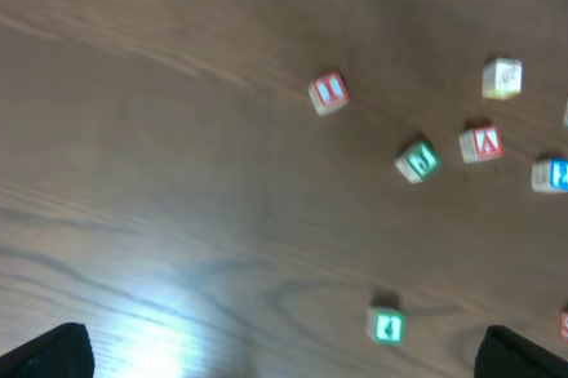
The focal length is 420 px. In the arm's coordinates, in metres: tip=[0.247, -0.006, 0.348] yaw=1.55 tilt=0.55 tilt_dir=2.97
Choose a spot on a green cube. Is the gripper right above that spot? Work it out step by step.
Green cube: at (385, 321)
Going straight down, the gripper lands at: (248, 256)
Offset right in the picture: about 0.140 m
Offset up in the picture: about -0.063 m
Picture right, in the arm's axes = (cos(yaw), sin(yaw)) = (cos(1.55), sin(1.55)) = (0.021, 1.000)
Picture up, in the arm's axes = (-sin(yaw), cos(yaw)) = (-1.000, 0.021)
Move = offset right * picture right + offset up * picture up = 0.140 * (0.021, 1.000) + (-0.063) * (-1.000, 0.021) = (0.066, 0.139) m
Target = tip + move = (0.247, -0.006) + (0.066, 0.139) = (0.313, 0.133) m
Length of the move = sqrt(0.066^2 + 0.139^2) = 0.154 m
Lined up (within 0.02 m)? 0.154 >= 0.02, so no
